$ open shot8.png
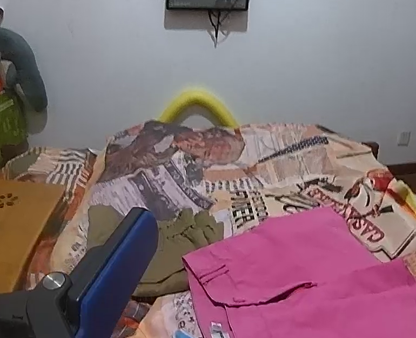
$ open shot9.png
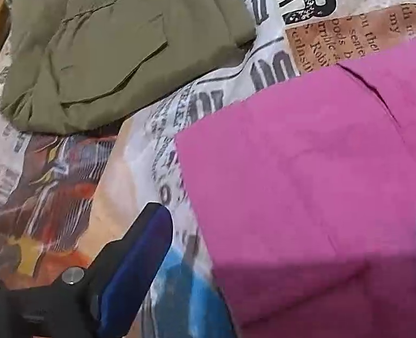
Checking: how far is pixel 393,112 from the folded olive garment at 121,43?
Measured in 3D, the distance from pixel 393,112 to the folded olive garment at 121,43 is 0.23 m.
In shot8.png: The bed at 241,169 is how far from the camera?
The distance between the lens and the bed at 241,169 is 0.89 m.
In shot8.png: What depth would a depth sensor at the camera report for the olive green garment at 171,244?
Measured from the camera, the olive green garment at 171,244 is 0.62 m away.
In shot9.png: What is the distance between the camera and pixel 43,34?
The estimated depth of pixel 43,34 from the camera is 0.31 m.
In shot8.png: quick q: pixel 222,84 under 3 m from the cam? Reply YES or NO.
YES
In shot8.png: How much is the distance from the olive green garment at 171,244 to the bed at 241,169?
From the olive green garment at 171,244 to the bed at 241,169 it is 0.35 m.
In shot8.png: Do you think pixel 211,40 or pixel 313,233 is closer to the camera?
Measured from the camera, the closer of pixel 211,40 and pixel 313,233 is pixel 313,233.
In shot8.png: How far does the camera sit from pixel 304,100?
The distance between the lens and pixel 304,100 is 1.72 m.
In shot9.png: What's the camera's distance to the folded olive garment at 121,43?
The camera's distance to the folded olive garment at 121,43 comes out to 0.27 m.
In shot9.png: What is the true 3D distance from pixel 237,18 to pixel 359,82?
Going straight from pixel 237,18 to pixel 359,82 covers 0.12 m.
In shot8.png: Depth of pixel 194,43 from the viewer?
In camera coordinates, pixel 194,43 has a depth of 1.58 m.
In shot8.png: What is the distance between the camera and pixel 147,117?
The estimated depth of pixel 147,117 from the camera is 1.74 m.
